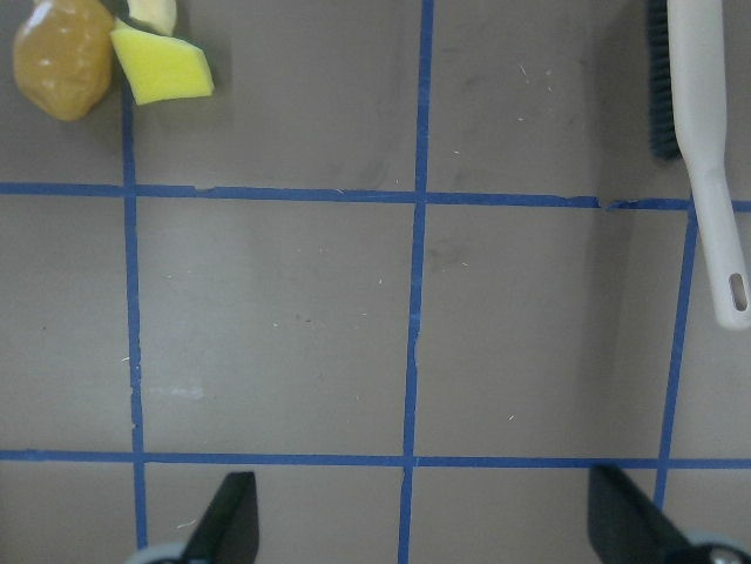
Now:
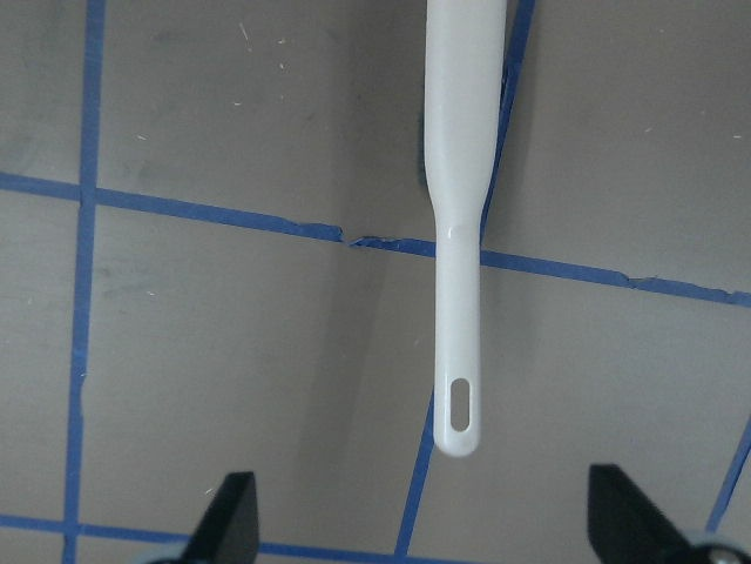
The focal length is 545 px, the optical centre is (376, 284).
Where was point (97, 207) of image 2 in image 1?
[427, 206]
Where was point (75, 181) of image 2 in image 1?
[412, 189]
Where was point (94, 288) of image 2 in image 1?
[425, 266]
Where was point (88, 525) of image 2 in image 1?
[421, 458]
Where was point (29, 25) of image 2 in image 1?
[382, 88]
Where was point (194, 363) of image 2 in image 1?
[497, 314]
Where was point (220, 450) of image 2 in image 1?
[518, 382]
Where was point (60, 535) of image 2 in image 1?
[400, 468]
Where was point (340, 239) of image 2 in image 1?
[598, 205]
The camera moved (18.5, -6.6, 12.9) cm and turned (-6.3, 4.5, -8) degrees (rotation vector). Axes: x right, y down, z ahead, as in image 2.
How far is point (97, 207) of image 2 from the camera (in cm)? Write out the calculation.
Match in image 1: (427, 206)
Lens distortion: small
Without the rotation = (427, 206) rotated by (6.3, -4.5, 8) degrees = (400, 149)
Disparity in x = 400 - 97 = 303 px
Pixels from centre = 400 - 376 = 24 px
Depth = (focal length × move right - pixels from centre × move ahead) / disparity = (545 × 18.5 - 24 × 12.9) / 303 = (10082.5 - 309.6) / 303 = 9772.9 / 303 = 32.3 cm
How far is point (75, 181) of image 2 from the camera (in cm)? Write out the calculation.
Match in image 1: (412, 189)
Lens distortion: small
Without the rotation = (412, 189) rotated by (6.3, -4.5, 8) degrees = (387, 129)
Disparity in x = 387 - 75 = 312 px
Pixels from centre = 387 - 376 = 11 px
Depth = (focal length × move right - pixels from centre × move ahead) / disparity = (545 × 18.5 - 11 × 12.9) / 312 = (10082.5 - 141.9) / 312 = 9940.6 / 312 = 31.9 cm
